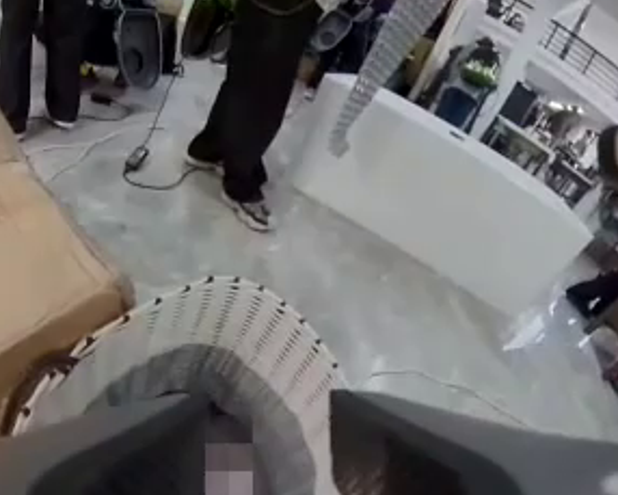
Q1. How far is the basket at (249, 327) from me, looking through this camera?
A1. 0.46 metres

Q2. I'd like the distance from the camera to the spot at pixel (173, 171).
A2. 1.27 metres

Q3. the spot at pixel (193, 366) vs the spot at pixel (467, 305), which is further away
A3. the spot at pixel (467, 305)

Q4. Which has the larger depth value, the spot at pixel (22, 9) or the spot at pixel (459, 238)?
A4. the spot at pixel (459, 238)

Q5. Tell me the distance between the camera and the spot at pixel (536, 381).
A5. 1.27 metres

